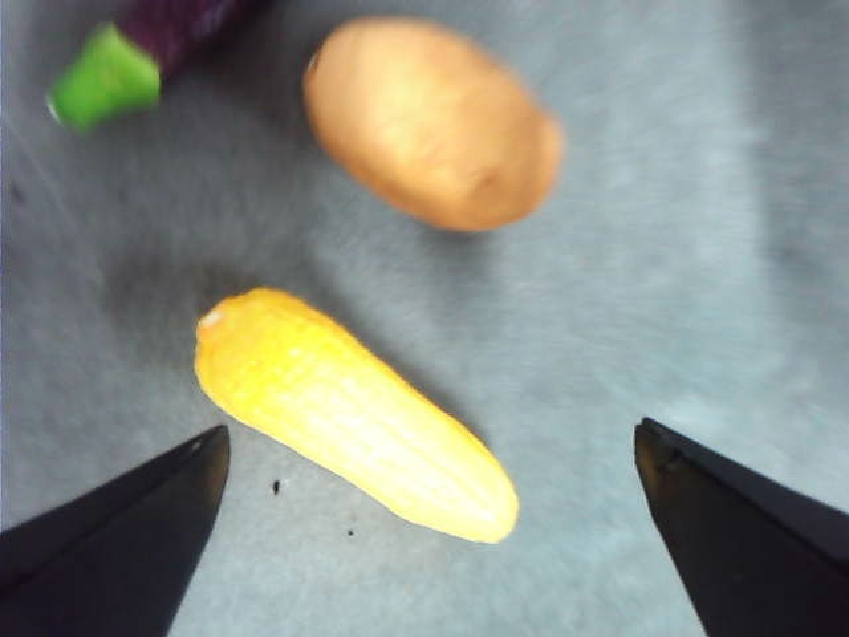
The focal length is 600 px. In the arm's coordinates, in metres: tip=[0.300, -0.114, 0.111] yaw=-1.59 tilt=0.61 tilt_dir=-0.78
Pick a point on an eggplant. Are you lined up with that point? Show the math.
Eggplant: pixel (131, 53)
Going straight down, the gripper lands at: (351, 419)
Error right in the picture ≈ -0.062 m
Error up in the picture ≈ 0.109 m
Picture right, in the arm's axes = (cos(yaw), sin(yaw)) = (cos(-1.59), sin(-1.59)) = (-0.019, -1.000)
Picture up, in the arm's axes = (-sin(yaw), cos(yaw)) = (1.000, -0.019)
Move = error right × picture right + error up × picture up = -0.062 × (-0.019, -1.000) + 0.109 × (1.000, -0.019) = (0.110, 0.060) m
Goal = tip + move = (0.300, -0.114) + (0.110, 0.060) = (0.410, -0.054) m
Length of the move = √(0.110² + 0.060²) = 0.125 m
Lined up (within 0.02 m)? 0.125 ≥ 0.02, so no
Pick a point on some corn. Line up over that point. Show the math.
Corn: pixel (352, 413)
Going straight down, the gripper lands at: (351, 419)
Error right in the picture ≈ 0.000 m
Error up in the picture ≈ 0.002 m
Picture right, in the arm's axes = (cos(yaw), sin(yaw)) = (cos(-1.59), sin(-1.59)) = (-0.019, -1.000)
Picture up, in the arm's axes = (-sin(yaw), cos(yaw)) = (1.000, -0.019)
Move = error right × picture right + error up × picture up = 0.000 × (-0.019, -1.000) + 0.002 × (1.000, -0.019) = (0.002, 0.000) m
Goal = tip + move = (0.300, -0.114) + (0.002, 0.000) = (0.302, -0.114) m
Length of the move = √(0.002² + 0.000²) = 0.002 m
Lined up before moving (within 0.02 m)? 0.002 < 0.02, so yes
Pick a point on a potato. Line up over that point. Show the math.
Potato: pixel (433, 121)
Going straight down, the gripper lands at: (351, 419)
Error right in the picture ≈ 0.020 m
Error up in the picture ≈ 0.091 m
Picture right, in the arm's axes = (cos(yaw), sin(yaw)) = (cos(-1.59), sin(-1.59)) = (-0.019, -1.000)
Picture up, in the arm's axes = (-sin(yaw), cos(yaw)) = (1.000, -0.019)
Move = error right × picture right + error up × picture up = 0.020 × (-0.019, -1.000) + 0.091 × (1.000, -0.019) = (0.091, -0.022) m
Goal = tip + move = (0.300, -0.114) + (0.091, -0.022) = (0.391, -0.136) m
Length of the move = √(0.091² + (-0.022)²) = 0.094 m
Lined up before moving (within 0.02 m)? 0.094 ≥ 0.02, so no
